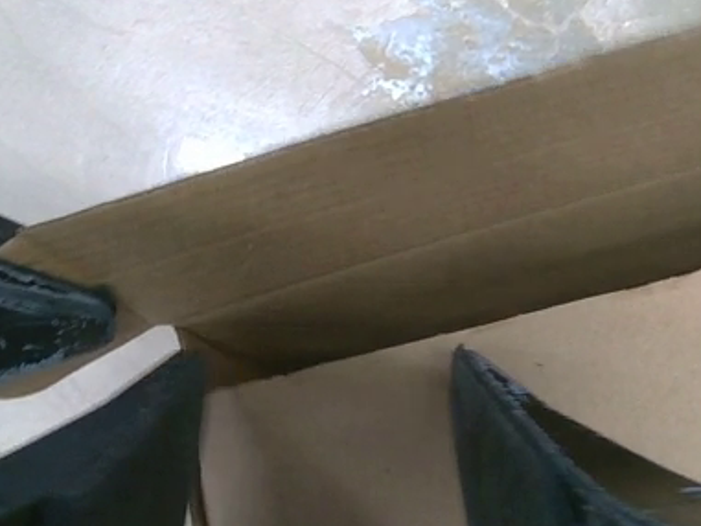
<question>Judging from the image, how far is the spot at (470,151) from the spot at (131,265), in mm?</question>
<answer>68</answer>
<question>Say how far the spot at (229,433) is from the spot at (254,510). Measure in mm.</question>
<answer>17</answer>
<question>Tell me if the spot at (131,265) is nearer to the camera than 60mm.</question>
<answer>No.</answer>
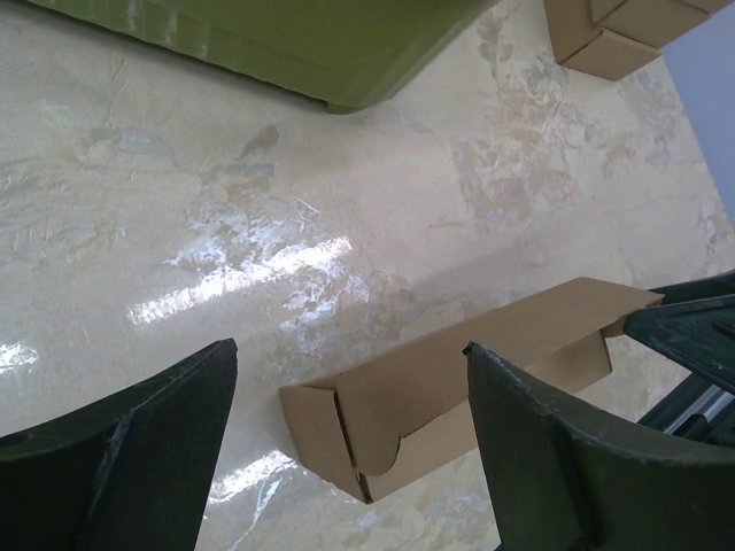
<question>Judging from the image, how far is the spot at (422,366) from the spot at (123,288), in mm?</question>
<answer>170</answer>
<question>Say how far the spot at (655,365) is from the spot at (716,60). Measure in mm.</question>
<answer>403</answer>
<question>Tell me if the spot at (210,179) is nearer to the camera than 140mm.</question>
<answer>No.</answer>
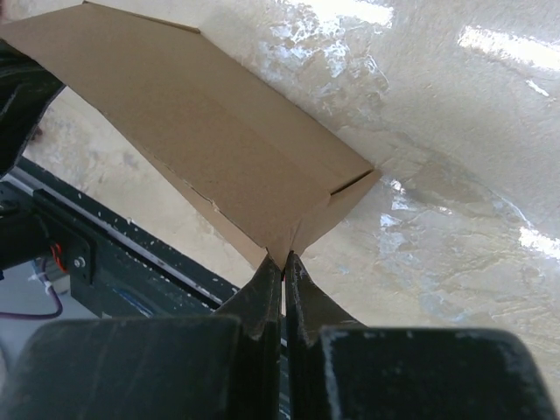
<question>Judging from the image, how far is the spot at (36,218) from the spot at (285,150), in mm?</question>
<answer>423</answer>
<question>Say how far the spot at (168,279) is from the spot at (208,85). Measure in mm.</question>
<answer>249</answer>
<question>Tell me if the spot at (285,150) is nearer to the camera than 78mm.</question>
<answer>No.</answer>
